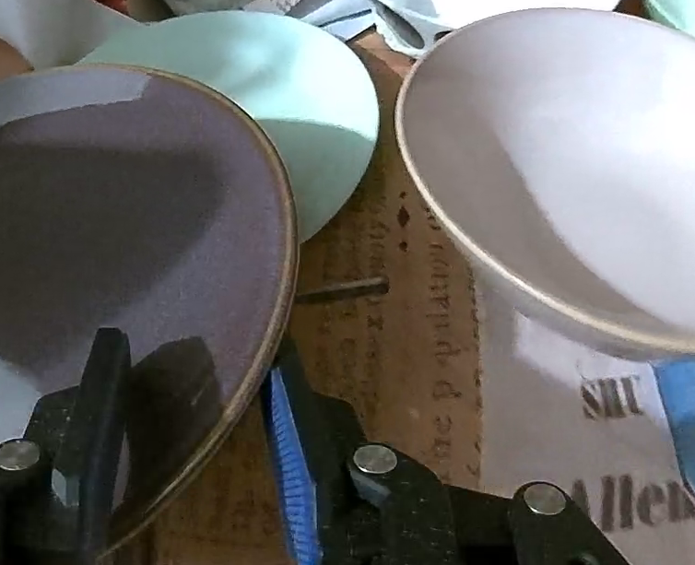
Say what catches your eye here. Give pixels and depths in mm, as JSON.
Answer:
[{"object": "bench", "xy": [388, 338], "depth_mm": 183}]

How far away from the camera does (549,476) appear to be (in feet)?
0.496

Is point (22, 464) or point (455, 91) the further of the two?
point (455, 91)

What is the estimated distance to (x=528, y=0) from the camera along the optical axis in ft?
0.932

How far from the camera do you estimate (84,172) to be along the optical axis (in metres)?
0.165

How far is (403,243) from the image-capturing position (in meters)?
0.206

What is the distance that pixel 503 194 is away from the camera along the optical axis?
202 millimetres

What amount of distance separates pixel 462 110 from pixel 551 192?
1.98 inches

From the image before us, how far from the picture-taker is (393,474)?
0.083 metres

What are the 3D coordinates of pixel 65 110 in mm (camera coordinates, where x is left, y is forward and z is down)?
(98, 176, -61)

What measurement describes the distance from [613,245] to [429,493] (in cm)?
15.3

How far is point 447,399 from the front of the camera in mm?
169

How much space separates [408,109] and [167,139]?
0.075 m

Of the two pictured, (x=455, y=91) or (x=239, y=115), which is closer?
(x=239, y=115)

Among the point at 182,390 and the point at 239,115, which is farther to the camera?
the point at 239,115

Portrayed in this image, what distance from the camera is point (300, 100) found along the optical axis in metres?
0.257

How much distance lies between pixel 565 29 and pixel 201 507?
215mm

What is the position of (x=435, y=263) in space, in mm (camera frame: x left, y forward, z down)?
(-31, 200, -6)
